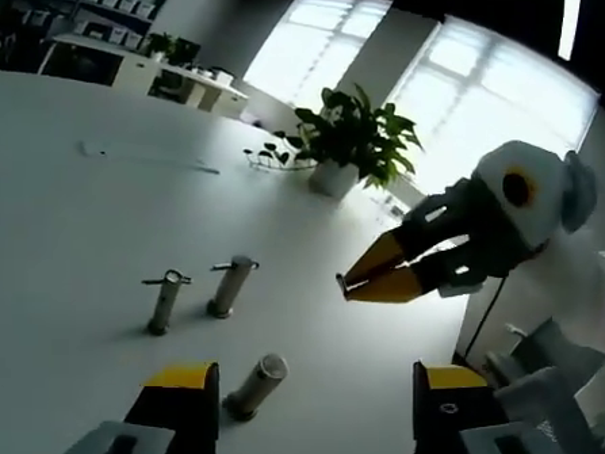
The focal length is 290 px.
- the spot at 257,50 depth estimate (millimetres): 3915
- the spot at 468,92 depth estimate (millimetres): 2131
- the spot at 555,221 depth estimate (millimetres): 132
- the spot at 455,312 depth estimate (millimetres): 644
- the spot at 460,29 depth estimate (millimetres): 2111
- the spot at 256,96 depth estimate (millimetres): 3816
